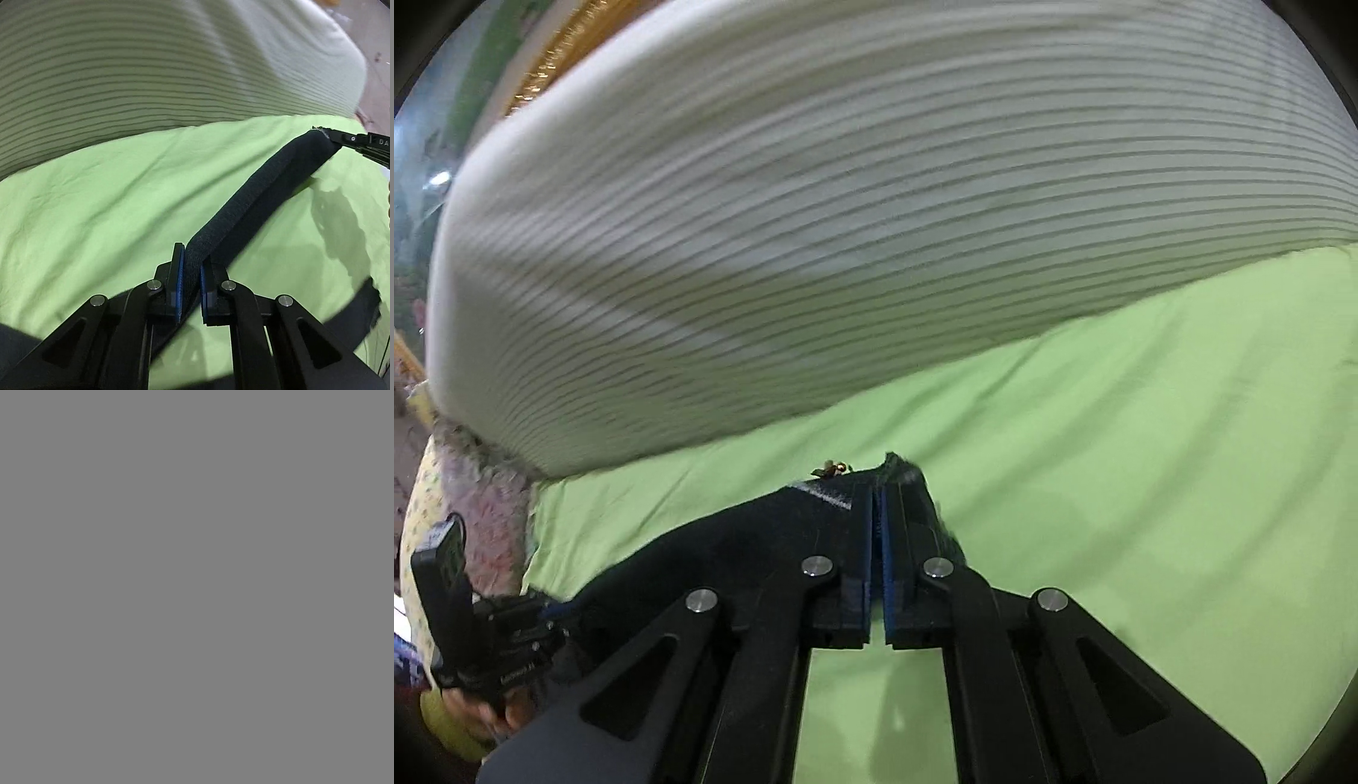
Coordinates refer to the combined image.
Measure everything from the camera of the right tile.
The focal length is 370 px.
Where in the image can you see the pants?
(732, 555)

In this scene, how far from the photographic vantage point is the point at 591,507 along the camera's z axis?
36.8 centimetres

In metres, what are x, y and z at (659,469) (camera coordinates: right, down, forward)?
(-0.213, 0.073, 0.328)

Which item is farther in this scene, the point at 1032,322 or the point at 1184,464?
the point at 1032,322

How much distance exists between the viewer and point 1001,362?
232 millimetres

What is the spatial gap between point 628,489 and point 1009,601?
40.9 centimetres

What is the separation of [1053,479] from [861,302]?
152 millimetres

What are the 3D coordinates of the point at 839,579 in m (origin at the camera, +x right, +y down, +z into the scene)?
(-0.007, 0.041, 0.076)

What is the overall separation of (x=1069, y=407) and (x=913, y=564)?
0.162 meters

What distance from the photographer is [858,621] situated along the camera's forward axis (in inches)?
2.60

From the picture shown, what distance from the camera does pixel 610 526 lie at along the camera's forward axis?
333 millimetres

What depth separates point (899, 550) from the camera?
8.5 centimetres

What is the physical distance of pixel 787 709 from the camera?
42 millimetres

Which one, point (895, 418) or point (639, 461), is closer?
point (895, 418)

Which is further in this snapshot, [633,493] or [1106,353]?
[633,493]

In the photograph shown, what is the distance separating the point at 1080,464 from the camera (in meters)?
0.179

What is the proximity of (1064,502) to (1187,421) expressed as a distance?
0.093m

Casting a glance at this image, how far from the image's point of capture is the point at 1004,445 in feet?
0.669
